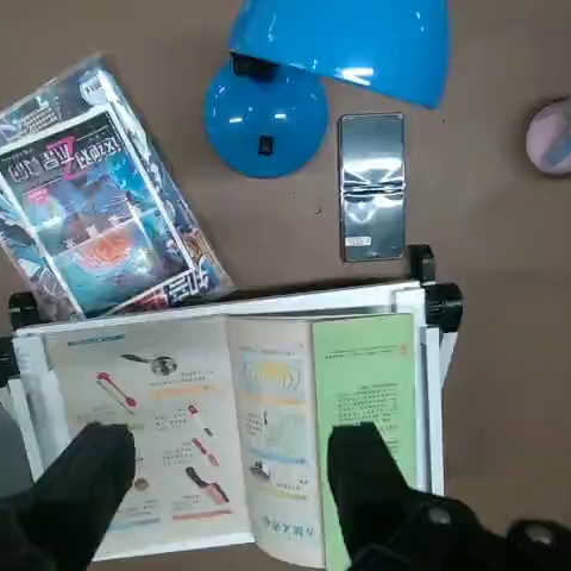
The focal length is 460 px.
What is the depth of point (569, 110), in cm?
47.0
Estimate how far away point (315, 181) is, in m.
0.538
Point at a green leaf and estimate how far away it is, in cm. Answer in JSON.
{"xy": [370, 405], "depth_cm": 39.9}
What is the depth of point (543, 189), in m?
0.545
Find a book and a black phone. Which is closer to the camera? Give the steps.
Book: pixel (233, 416), depth ≈ 45.4 cm
Black phone: pixel (370, 183), depth ≈ 53.3 cm
Compare the depths: 45.4 < 53.3
Closer to the camera: book
